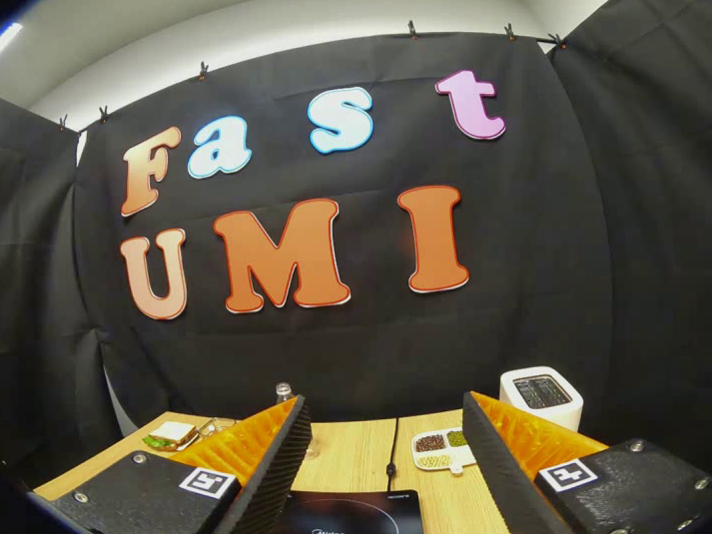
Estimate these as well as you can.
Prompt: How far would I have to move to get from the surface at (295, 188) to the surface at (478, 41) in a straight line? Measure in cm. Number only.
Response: 91.8

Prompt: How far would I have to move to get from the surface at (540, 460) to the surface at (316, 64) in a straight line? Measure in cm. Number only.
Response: 118.6

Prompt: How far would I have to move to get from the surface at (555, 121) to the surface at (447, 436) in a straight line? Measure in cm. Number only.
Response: 107.9

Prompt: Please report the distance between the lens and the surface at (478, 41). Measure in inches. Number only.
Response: 32.7

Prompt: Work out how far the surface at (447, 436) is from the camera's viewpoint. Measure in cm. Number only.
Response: 58.8

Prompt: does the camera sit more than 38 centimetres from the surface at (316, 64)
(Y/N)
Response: Y

